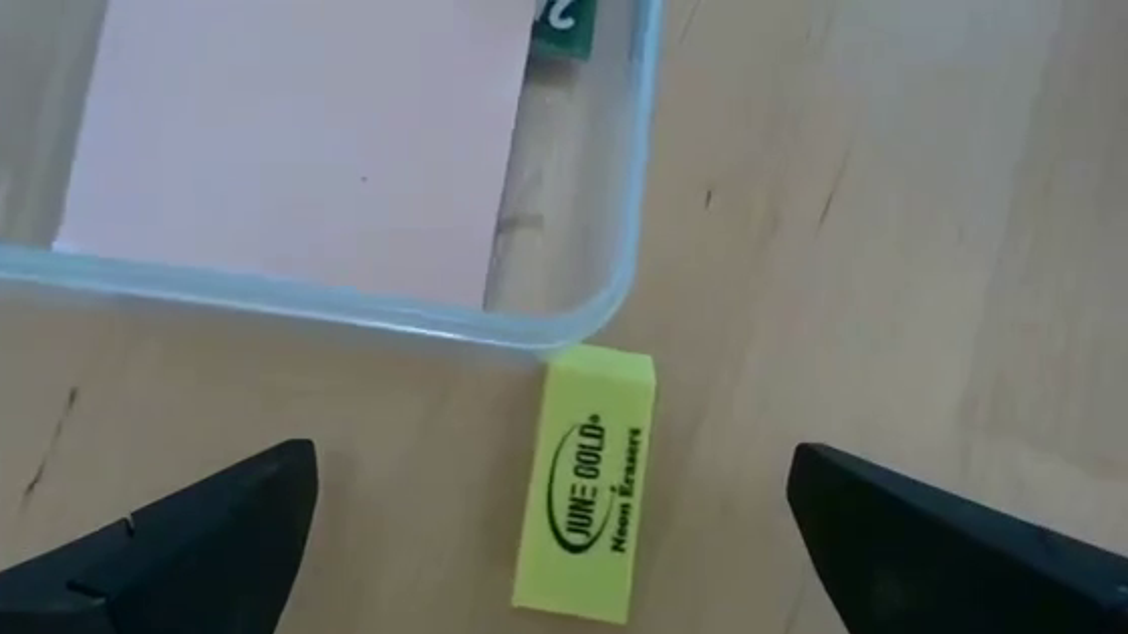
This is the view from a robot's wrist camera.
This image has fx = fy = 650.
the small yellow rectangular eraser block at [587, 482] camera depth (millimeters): 120
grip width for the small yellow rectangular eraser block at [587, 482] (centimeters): 2.0
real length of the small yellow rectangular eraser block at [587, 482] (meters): 0.049
